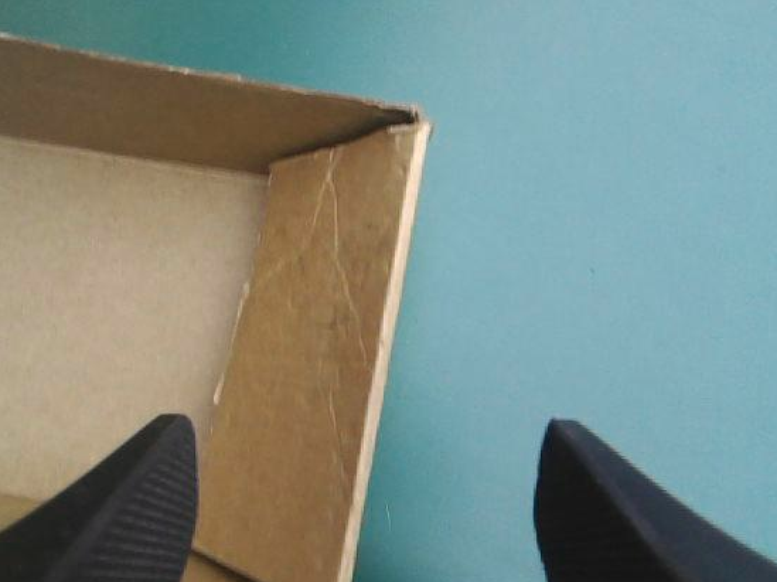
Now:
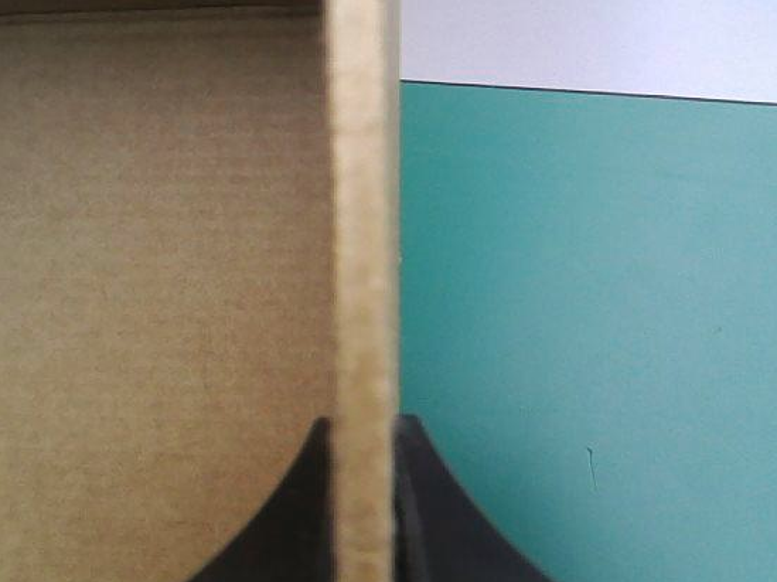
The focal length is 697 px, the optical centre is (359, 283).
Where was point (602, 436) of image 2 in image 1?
[607, 255]
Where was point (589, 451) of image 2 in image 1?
[594, 267]
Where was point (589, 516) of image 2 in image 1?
[590, 327]
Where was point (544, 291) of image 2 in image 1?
[560, 103]
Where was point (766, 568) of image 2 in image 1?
[739, 378]
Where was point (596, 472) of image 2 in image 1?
[599, 287]
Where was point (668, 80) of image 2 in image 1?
out of view
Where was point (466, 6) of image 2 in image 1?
out of view
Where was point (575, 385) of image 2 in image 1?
[585, 204]
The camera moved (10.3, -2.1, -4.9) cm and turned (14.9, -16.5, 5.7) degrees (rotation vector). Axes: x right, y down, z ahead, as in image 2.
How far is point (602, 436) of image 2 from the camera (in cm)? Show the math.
In image 1: (607, 255)
Lens distortion: small
Without the rotation = (607, 255) rotated by (-14.9, 16.5, -5.7) degrees = (881, 410)
Shift in x = 881 − 602 = 279 px
Pixels from centre = 881 − 359 = 522 px
Depth = (focal length × move right − pixels from centre × move ahead) ÷ shift = (697 × 10.3 − 522 × (-4.9)) ÷ 279 = (7179.1 − (-2557.8)) ÷ 279 = 9736.9 ÷ 279 = 34.9 cm
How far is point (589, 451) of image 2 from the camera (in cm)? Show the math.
In image 1: (594, 267)
Lens distortion: small
Without the rotation = (594, 267) rotated by (-14.9, 16.5, -5.7) degrees = (867, 425)
Shift in x = 867 − 589 = 278 px
Pixels from centre = 867 − 359 = 508 px
Depth = (focal length × move right − pixels from centre × move ahead) ÷ shift = (697 × 10.3 − 508 × (-4.9)) ÷ 278 = (7179.1 − (-2489.2)) ÷ 278 = 9668.3 ÷ 278 = 34.8 cm
